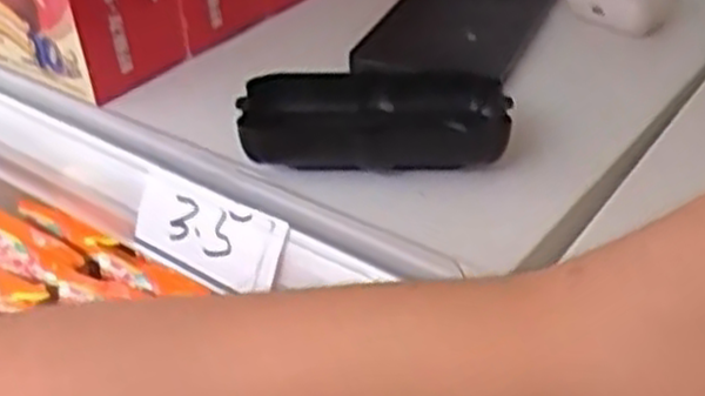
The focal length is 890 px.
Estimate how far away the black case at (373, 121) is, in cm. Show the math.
Edges: (236, 121), (511, 121)
Real span ≈ 11.9 cm
Apparent span = 511 - 236 = 275 px
Distance = focal length · real span / apparent span = 890 · 11.9 / 275 = 38.5 cm
